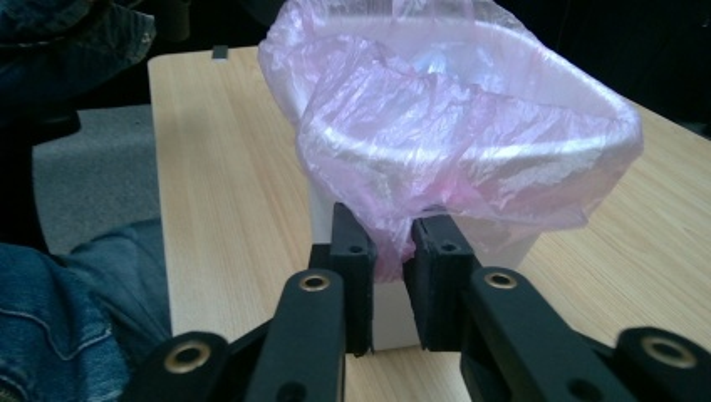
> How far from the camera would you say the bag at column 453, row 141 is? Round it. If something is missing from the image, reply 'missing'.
9 cm
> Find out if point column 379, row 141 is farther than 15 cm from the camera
nope
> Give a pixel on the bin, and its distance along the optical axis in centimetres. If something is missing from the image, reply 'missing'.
column 394, row 312, 19 cm
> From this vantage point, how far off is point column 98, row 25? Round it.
32 cm
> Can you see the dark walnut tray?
nope
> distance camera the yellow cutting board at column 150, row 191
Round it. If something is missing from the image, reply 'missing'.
missing
